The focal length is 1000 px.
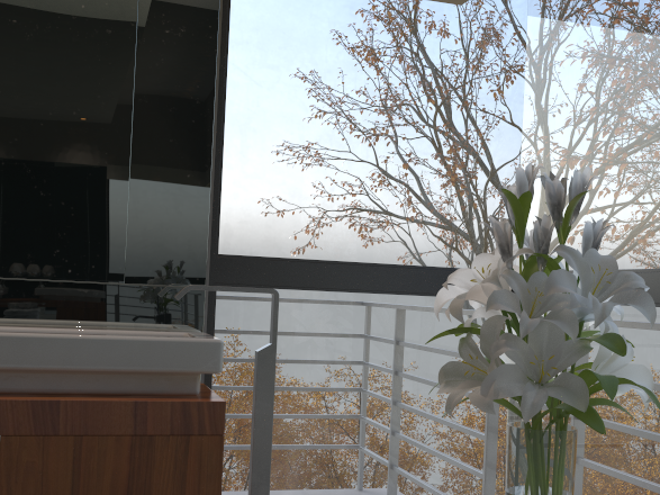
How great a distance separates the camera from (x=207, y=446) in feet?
8.05

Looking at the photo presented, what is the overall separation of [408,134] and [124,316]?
3212 millimetres

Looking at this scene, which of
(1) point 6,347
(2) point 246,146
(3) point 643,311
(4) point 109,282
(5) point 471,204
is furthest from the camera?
(5) point 471,204

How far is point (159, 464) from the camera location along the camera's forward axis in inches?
95.5

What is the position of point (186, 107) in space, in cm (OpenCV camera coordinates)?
(-41, -40, 293)

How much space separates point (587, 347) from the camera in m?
1.82

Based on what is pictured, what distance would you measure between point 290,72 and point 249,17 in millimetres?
401

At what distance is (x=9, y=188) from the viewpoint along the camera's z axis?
2794 mm

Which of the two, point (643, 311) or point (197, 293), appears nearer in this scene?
point (643, 311)

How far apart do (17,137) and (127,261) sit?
1.44 feet

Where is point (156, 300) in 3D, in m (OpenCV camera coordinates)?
(-0.49, 0.15, 2.90)

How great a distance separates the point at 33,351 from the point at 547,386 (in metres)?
1.24

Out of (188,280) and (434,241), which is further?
(434,241)

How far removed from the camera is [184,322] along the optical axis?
2.91 meters

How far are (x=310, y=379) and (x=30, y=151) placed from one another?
2.90 meters

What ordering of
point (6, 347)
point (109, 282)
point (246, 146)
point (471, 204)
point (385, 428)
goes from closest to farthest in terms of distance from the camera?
point (6, 347)
point (109, 282)
point (246, 146)
point (385, 428)
point (471, 204)

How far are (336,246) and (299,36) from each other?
122cm

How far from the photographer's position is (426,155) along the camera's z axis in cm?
577

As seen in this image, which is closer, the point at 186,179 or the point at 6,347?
the point at 6,347

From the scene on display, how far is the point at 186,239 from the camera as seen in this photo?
2920 millimetres

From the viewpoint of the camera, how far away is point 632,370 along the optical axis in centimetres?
190

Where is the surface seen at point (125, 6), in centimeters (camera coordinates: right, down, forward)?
(-57, -67, 288)

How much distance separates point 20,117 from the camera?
9.21 feet
